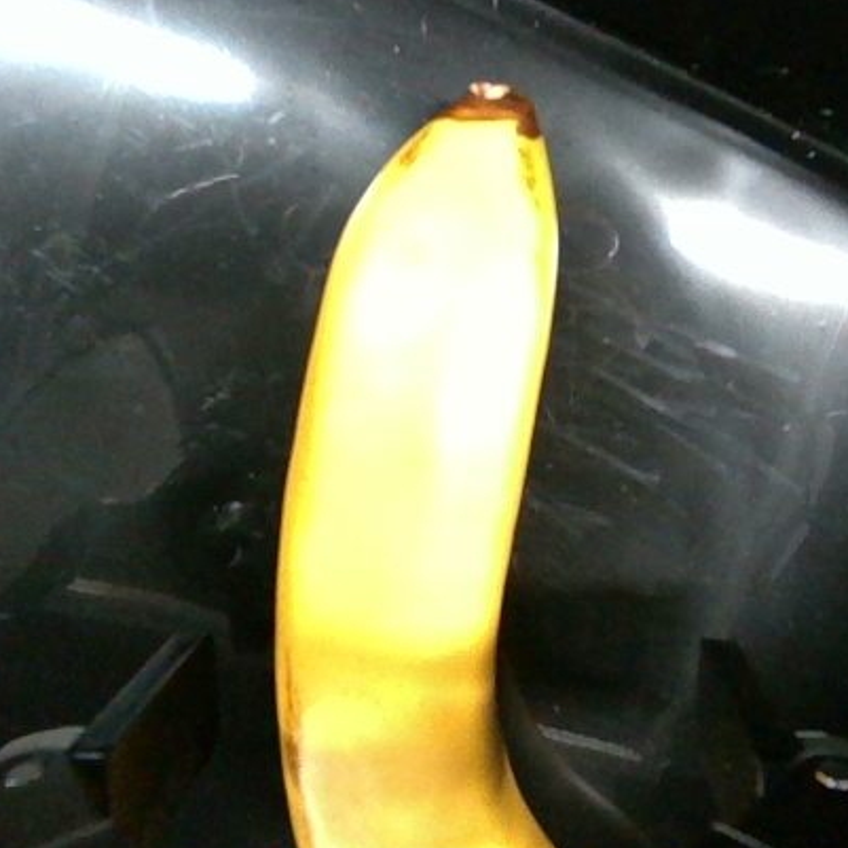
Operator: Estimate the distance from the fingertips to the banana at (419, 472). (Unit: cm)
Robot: About 7.0 centimetres from the banana at (419, 472).
